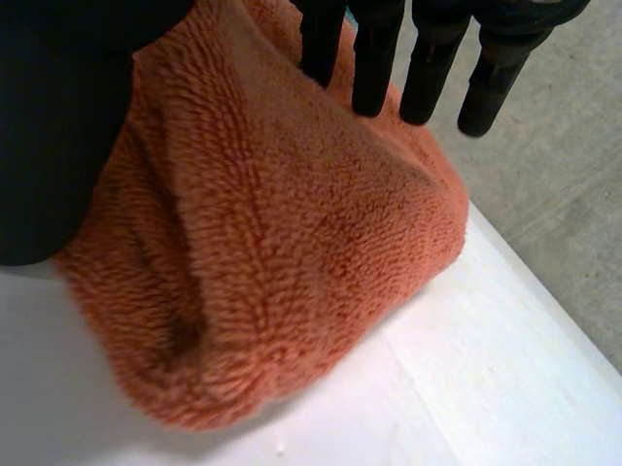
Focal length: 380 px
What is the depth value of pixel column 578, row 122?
23.3 in, roughly.
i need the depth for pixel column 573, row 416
Roughly 10.1 in from the viewpoint.
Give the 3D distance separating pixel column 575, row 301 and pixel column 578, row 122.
~10.9 in
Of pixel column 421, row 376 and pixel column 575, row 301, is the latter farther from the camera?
Yes.
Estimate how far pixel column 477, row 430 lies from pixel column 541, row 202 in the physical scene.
My estimate is 22.0 in.
